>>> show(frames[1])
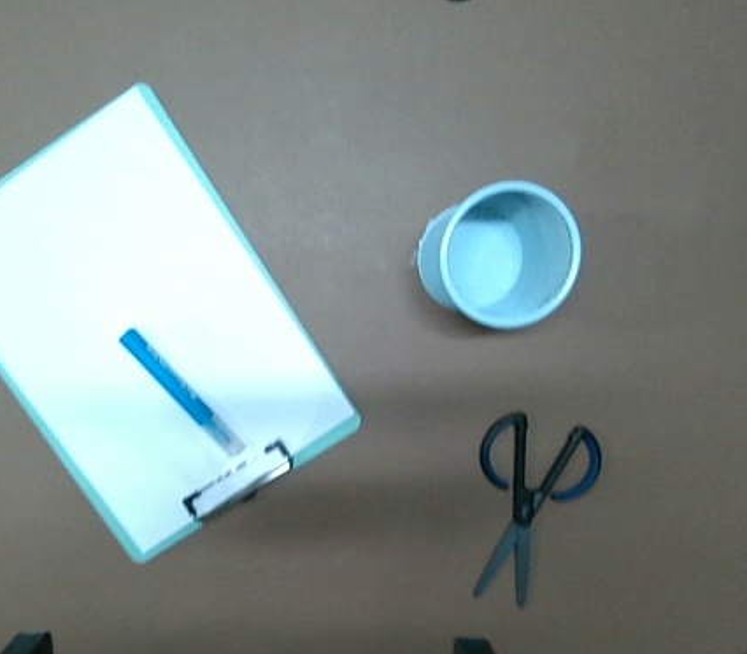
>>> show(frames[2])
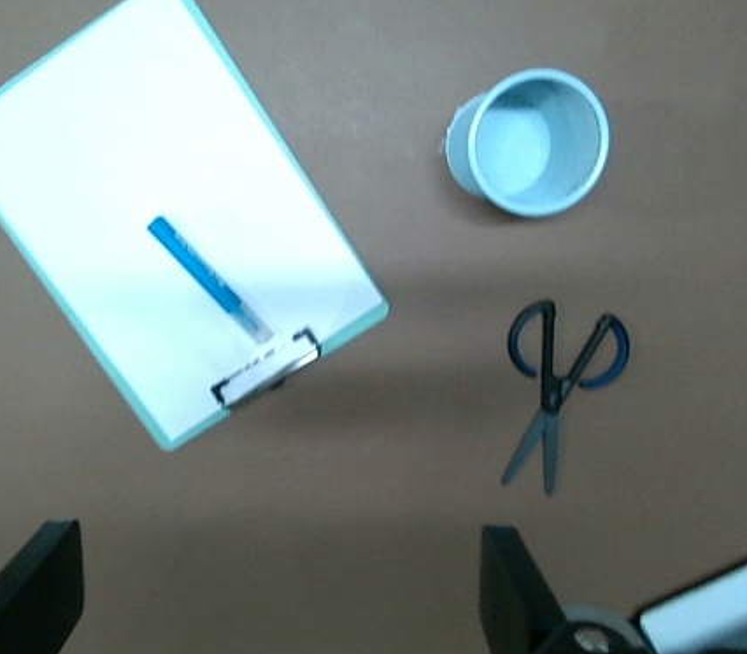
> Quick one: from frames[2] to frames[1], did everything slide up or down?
down
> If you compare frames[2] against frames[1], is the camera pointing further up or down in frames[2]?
down
